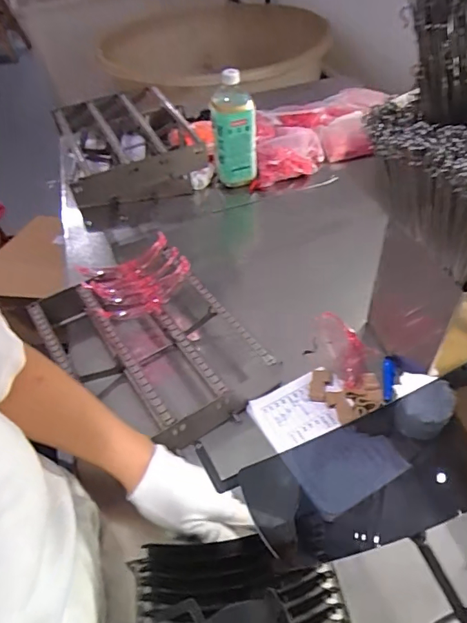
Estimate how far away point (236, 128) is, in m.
0.892
